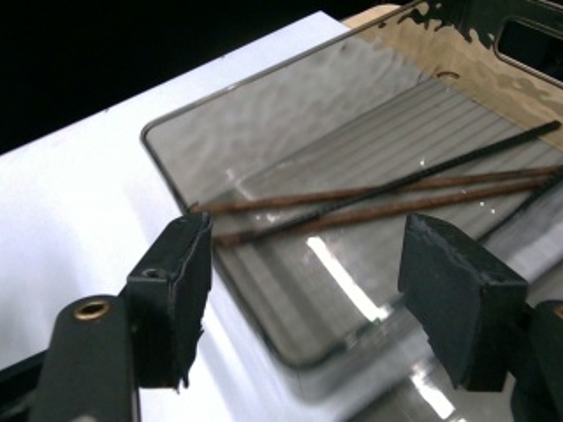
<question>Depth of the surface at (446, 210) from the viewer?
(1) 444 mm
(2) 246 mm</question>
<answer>2</answer>
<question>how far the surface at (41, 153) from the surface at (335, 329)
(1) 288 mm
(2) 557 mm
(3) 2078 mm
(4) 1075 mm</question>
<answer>1</answer>
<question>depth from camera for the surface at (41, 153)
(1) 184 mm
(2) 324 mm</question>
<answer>2</answer>
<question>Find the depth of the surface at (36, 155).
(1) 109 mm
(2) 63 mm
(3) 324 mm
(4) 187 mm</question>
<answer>3</answer>
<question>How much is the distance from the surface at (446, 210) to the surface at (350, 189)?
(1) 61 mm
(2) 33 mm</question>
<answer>1</answer>
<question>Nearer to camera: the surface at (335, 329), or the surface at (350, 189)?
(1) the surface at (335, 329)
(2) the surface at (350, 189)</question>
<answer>1</answer>
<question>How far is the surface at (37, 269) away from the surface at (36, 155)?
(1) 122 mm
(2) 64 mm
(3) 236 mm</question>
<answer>1</answer>
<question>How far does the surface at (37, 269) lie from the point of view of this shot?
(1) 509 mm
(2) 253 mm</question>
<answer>2</answer>
